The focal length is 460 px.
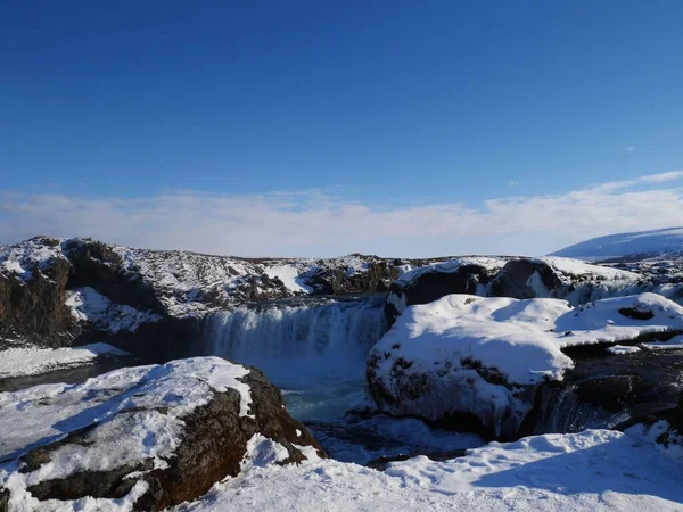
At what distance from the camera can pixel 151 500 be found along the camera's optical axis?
601cm

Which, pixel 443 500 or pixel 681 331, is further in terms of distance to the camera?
pixel 681 331

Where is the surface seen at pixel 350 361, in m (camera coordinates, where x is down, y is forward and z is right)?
(6.61, 28.98, 0.54)

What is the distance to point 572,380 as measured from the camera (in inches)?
475

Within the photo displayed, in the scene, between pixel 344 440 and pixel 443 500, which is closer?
pixel 443 500

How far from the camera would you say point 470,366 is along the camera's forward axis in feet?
44.3

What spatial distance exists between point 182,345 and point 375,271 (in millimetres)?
19844

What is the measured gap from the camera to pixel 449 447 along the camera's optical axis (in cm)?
1293

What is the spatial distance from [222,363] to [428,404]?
7.48 meters

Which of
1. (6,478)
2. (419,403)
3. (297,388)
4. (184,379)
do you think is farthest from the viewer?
(297,388)

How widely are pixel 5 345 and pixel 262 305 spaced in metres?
18.1

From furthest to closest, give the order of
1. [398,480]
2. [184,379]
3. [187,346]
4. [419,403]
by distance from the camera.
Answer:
1. [187,346]
2. [419,403]
3. [184,379]
4. [398,480]

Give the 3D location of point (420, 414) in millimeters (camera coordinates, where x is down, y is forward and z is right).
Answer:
(5025, 14602, 2504)

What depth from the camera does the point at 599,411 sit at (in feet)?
35.8

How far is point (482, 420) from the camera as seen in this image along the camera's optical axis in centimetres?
1289

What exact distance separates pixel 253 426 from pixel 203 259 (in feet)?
122

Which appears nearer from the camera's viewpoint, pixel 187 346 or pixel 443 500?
pixel 443 500

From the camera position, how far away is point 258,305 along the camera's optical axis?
35.1 meters

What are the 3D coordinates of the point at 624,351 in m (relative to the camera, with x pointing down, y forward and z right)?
(2.94, 14.27, 8.75)

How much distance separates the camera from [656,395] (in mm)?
10914

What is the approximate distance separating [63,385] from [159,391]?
2912mm

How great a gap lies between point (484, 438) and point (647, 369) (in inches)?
189

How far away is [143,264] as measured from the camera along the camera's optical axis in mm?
38969
